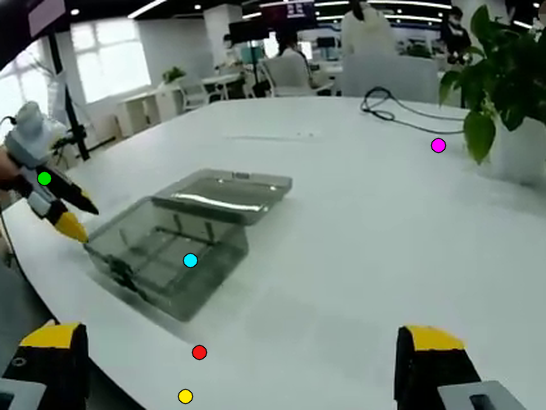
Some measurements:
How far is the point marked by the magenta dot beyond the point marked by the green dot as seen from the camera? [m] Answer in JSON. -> {"answer_m": 0.220}
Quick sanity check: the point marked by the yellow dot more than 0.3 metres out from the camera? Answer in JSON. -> {"answer": false}
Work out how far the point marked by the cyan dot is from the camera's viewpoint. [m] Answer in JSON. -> {"answer_m": 0.285}
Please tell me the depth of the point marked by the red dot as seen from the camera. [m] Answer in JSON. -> {"answer_m": 0.186}
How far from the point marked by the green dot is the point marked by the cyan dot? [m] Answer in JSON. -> {"answer_m": 0.263}
